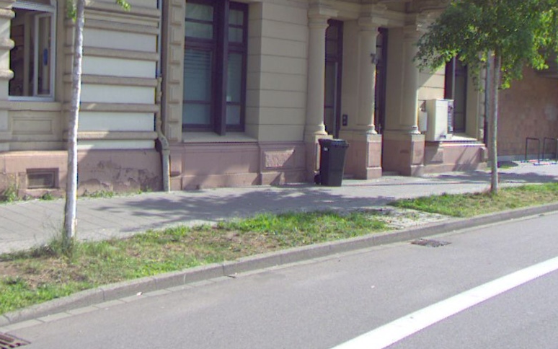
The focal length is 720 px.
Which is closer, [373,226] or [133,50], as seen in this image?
[373,226]

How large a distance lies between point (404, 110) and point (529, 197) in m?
4.12

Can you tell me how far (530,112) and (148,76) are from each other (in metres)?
18.2

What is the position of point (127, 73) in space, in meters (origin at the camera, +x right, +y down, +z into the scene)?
(-2.55, -1.64, 11.90)

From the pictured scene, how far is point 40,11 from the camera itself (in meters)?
11.4

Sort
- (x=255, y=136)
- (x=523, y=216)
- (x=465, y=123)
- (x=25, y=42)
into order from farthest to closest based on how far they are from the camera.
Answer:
(x=465, y=123)
(x=255, y=136)
(x=523, y=216)
(x=25, y=42)

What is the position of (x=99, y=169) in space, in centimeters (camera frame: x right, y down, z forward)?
(-291, -7, 1143)

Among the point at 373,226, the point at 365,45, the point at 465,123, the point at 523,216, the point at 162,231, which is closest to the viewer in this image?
the point at 162,231

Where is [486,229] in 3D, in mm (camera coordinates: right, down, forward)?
(3006, 766, 11535)

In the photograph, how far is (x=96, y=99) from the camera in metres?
11.4

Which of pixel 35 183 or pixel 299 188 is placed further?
pixel 299 188

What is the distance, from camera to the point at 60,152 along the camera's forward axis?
427 inches

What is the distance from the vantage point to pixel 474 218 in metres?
12.2

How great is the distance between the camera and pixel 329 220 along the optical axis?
34.5 feet

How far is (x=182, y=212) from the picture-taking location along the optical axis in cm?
1044

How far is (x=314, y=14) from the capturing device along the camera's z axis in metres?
15.2

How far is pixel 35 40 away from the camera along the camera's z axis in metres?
11.4

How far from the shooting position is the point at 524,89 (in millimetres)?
26439

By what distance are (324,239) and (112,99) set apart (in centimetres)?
459

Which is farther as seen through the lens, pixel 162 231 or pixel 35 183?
pixel 35 183

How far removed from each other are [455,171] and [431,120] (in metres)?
1.40

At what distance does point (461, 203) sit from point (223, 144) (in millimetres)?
4288

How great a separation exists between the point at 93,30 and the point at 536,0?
330 inches
